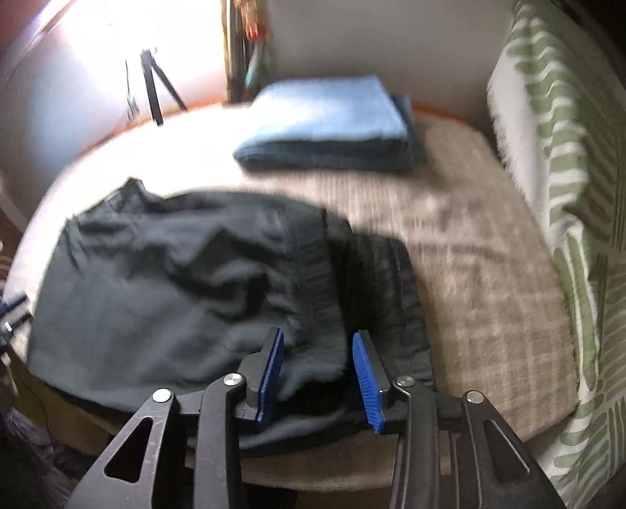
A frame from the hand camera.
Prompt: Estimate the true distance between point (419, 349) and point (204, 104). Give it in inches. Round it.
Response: 23 in

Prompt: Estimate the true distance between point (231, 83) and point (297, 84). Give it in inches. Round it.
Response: 5 in

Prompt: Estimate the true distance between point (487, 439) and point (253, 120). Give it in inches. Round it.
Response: 16 in

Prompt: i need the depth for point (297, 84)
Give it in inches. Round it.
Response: 14 in

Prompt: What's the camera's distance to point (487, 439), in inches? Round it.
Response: 2 in

